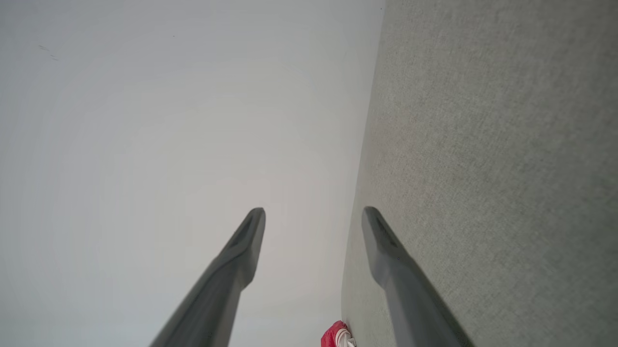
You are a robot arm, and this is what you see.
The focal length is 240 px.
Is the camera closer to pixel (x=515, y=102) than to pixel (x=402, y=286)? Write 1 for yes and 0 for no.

0

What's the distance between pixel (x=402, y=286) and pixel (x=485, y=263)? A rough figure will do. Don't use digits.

twelve centimetres

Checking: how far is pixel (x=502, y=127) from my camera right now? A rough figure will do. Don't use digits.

thirteen centimetres

